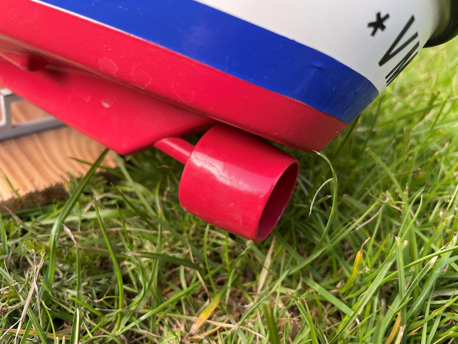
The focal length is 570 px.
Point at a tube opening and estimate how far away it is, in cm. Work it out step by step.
Pixel: (277, 201)
Opposite edges: (258, 241), (296, 162)
Span in pixels = √((296 − 258)² + (241 − 162)²) = 88 px
True span ≈ 4.4 cm
Depth = focal length × true span / span in pixels = 570 × 4.4 / 88 = 28.5 cm
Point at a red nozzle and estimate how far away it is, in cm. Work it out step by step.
Pixel: (234, 180)
Opposite edges: (157, 142), (285, 206)
Span in pixels = √((285 − 157)² + (206 − 142)²) = 143 px
True span ≈ 6.6 cm
Depth = focal length × true span / span in pixels = 570 × 6.6 / 143 = 26.3 cm
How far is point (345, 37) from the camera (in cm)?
23.2
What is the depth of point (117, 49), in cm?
24.4
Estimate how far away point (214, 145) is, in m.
0.265
